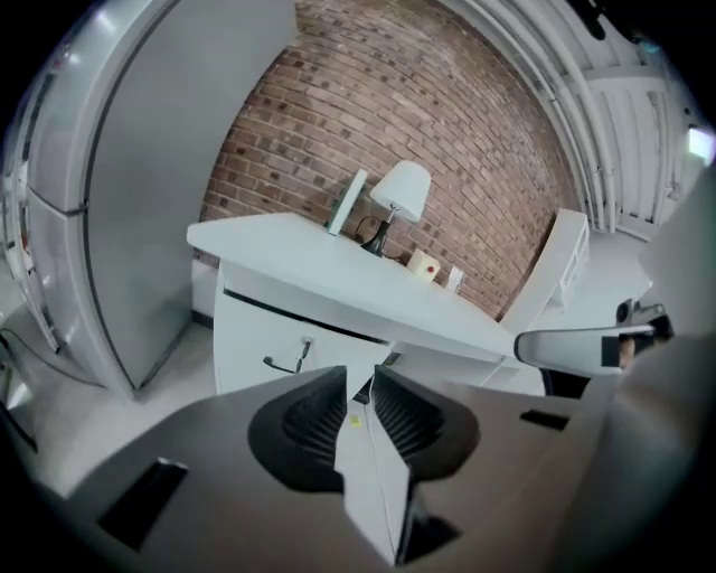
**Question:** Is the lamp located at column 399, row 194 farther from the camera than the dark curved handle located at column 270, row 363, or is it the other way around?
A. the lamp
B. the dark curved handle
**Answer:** A

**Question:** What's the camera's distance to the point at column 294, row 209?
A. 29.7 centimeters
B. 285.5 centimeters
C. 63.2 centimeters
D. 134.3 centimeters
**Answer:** C

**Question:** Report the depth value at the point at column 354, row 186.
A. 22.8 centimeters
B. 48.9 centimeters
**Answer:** B

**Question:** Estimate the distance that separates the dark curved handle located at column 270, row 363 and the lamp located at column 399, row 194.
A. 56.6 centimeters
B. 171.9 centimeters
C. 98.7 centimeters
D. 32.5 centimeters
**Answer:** A

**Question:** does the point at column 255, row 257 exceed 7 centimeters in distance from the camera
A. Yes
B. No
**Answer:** A

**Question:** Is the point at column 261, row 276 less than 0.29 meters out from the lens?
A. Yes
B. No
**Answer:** A

